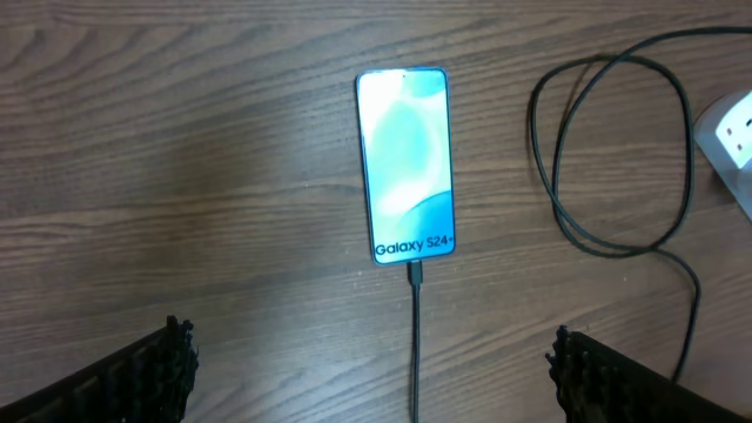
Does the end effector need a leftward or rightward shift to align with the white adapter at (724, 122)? Right.
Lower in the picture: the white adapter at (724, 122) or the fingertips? The fingertips.
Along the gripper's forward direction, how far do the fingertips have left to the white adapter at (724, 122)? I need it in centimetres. 29.6 centimetres.
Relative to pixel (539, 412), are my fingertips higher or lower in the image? Higher.
